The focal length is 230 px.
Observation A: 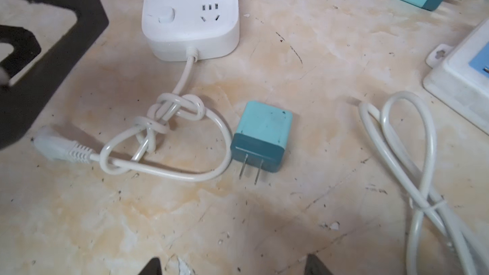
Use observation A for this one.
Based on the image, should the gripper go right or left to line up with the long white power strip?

right

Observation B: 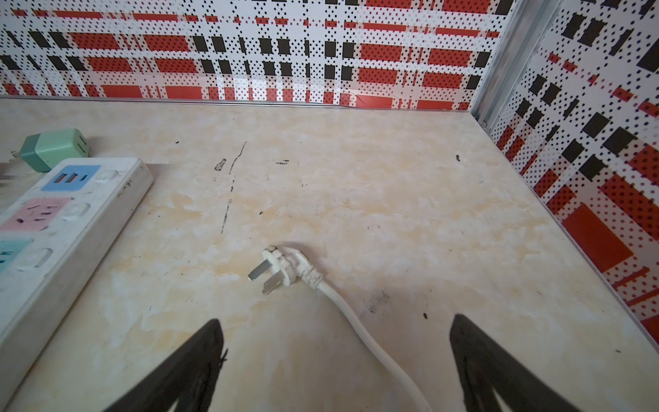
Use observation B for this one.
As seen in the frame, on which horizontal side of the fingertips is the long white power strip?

left

